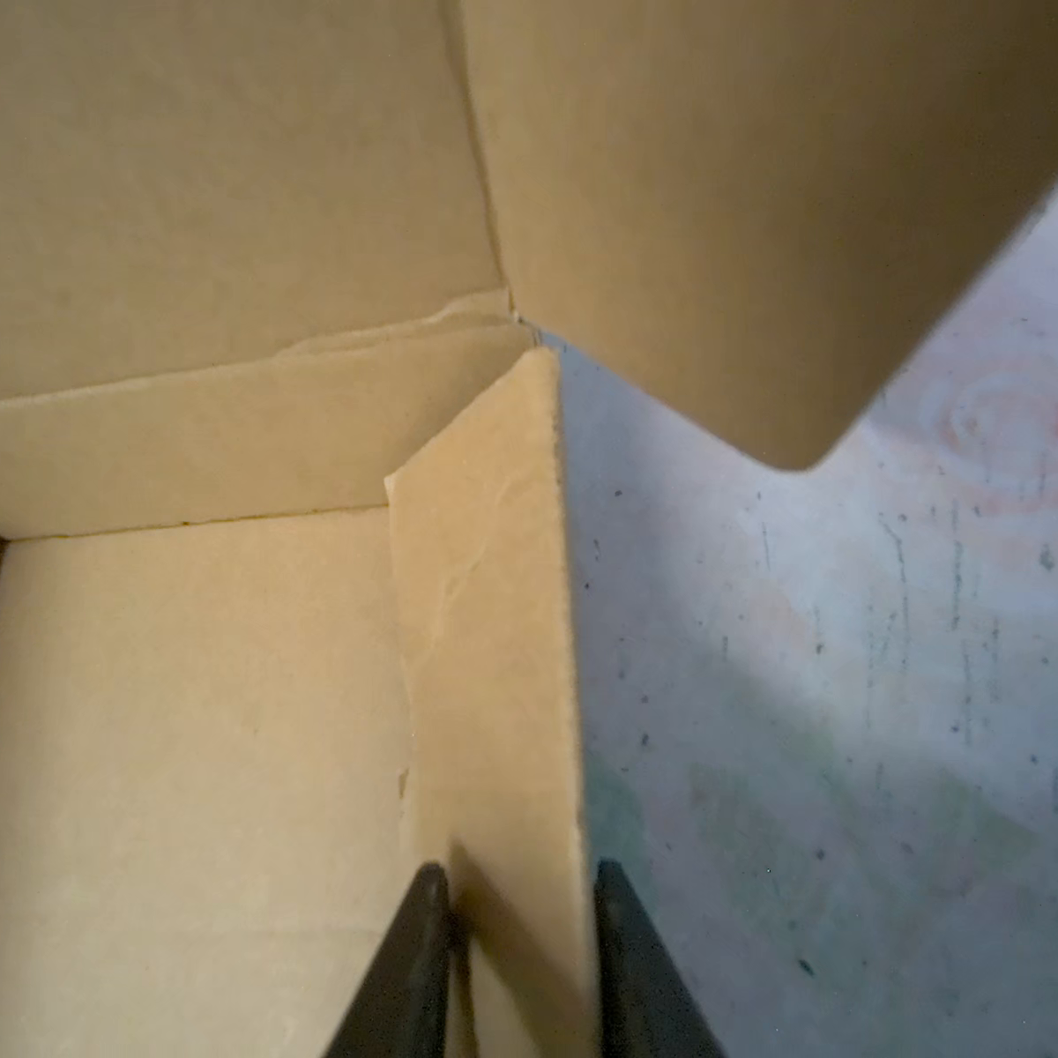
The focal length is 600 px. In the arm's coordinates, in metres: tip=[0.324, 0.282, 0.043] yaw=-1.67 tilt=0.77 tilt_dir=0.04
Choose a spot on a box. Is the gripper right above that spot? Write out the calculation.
Box: at (127, 280)
Going straight down, the gripper lands at: (502, 895)
Gap right in the picture ≈ -0.042 m
Gap up in the picture ≈ 0.074 m
Picture right, in the arm's axes = (cos(yaw), sin(yaw)) = (cos(-1.67), sin(-1.67)) = (-0.099, -0.995)
Picture up, in the arm's axes = (-sin(yaw), cos(yaw)) = (0.995, -0.099)
Move = gap right × picture right + gap up × picture up = -0.042 × (-0.099, -0.995) + 0.074 × (0.995, -0.099) = (0.078, 0.034) m
Target = tip + move = (0.324, 0.282) + (0.078, 0.034) = (0.402, 0.316) m
Distance to move = √(0.078² + 0.034²) = 0.085 m
Lined up (within 0.02 m)? 0.085 ≥ 0.02, so no
